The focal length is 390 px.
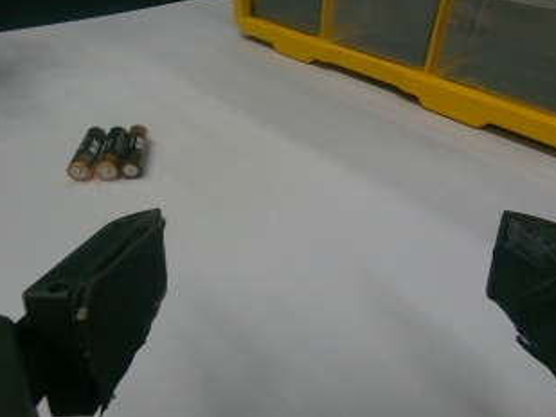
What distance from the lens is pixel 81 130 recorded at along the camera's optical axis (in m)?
0.311

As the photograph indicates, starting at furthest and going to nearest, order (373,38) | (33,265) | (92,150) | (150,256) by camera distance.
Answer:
(373,38)
(92,150)
(33,265)
(150,256)

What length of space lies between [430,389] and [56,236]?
0.204 meters

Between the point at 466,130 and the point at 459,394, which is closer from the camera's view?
the point at 459,394

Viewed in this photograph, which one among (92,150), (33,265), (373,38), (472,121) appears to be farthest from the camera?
(373,38)

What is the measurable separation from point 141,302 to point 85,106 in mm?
315

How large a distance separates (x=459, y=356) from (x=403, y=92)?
10.66 inches

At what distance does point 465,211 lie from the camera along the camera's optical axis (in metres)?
0.238

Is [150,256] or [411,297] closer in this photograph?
[150,256]

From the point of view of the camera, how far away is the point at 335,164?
0.909 feet

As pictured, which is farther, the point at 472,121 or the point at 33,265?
the point at 472,121

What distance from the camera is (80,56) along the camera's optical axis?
0.434 metres

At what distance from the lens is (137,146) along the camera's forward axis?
0.271 meters

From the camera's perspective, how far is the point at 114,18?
54.9 centimetres

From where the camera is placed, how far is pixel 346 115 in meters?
0.333

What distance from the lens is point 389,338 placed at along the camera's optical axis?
0.563ft

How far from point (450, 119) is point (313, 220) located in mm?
179

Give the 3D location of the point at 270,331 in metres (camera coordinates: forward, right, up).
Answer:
(0.174, -0.003, -0.055)

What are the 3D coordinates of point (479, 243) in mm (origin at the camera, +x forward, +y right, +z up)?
(217, 113, -20)

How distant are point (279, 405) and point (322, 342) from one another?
1.29 inches

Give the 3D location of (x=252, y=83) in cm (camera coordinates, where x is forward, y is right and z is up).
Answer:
(38.4, -2.4, 12.2)

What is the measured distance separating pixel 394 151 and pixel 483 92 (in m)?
0.091

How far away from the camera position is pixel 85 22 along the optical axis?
0.537 meters
